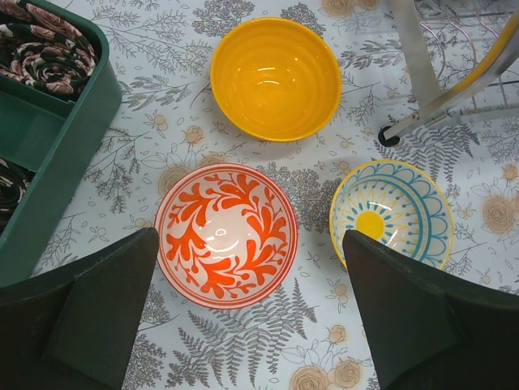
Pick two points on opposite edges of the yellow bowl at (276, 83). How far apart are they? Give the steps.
Actual span ~ 12.6 cm
Edge pixels: (211, 79), (340, 79)
Apparent span = 340 - 211 = 129 px
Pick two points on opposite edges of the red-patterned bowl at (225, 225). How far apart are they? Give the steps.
Actual span ~ 11.4 cm
Edge pixels: (220, 164), (233, 308)
Apparent span = sqrt((233 - 220)**2 + (308 - 164)**2) = 145 px
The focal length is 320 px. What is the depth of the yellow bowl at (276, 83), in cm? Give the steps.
Distance = focal length * actual span / apparent span = 320 * 12.6 / 129 = 31.3 cm
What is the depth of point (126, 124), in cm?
32.3
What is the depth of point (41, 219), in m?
0.257
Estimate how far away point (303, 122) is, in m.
0.321
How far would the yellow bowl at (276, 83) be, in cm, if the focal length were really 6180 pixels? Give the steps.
Distance = focal length * actual span / apparent span = 6180 * 12.6 / 129 = 603.6 cm
